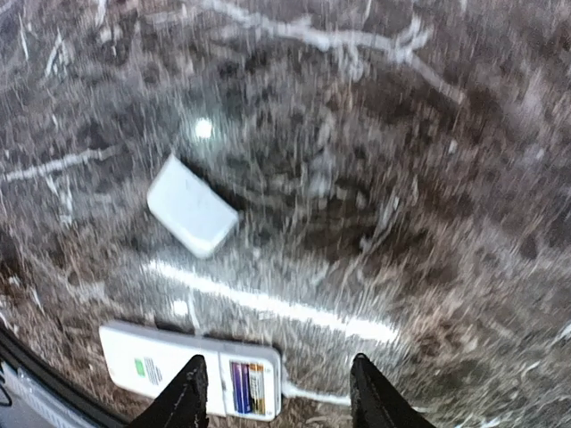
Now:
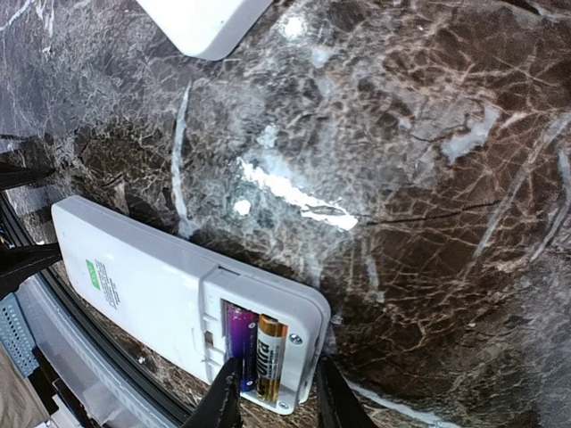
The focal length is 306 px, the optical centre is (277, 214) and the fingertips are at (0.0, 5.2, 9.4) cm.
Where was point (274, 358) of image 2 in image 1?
[259, 385]
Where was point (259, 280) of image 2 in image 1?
[245, 348]
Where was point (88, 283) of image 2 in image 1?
[133, 374]
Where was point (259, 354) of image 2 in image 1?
[251, 385]
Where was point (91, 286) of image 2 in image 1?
[135, 376]
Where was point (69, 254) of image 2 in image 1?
[114, 361]
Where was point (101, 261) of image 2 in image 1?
[149, 357]
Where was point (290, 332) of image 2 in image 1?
[264, 366]
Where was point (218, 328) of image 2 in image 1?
[228, 378]
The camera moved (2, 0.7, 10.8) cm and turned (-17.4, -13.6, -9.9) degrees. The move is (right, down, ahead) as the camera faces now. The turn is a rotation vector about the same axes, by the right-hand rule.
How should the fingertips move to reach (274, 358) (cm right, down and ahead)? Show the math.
Match in image 1: (259, 385)
Lens distortion: too large to triangulate
Estimated depth ≈ 8.3 cm
Right of the camera ≈ -0.1 cm
Down from the camera ≈ 4.2 cm
Offset = (right, down, depth) - fingertips = (-0.1, 4.2, 8.3) - (0.0, 5.2, 9.4) = (-0.1, -1.0, -1.1) cm
Is that point where the fingertips would close? maybe
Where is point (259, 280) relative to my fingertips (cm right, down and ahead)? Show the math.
Match in image 1: (245, 348)
Lens distortion: too large to triangulate
Estimated depth ≈ 8.5 cm
Right of the camera = (x - centre x) × depth / focal length = (259 - 277) × 8.5 / 306 = -0.5 cm
Down from the camera = (y - centre y) × depth / focal length = (280 - 214) × 8.5 / 306 = 1.8 cm
Offset = (right, down, depth) - fingertips = (-0.5, 1.8, 8.5) - (0.0, 5.2, 9.4) = (-0.5, -3.4, -0.9) cm
Is that point where the fingertips would close? no
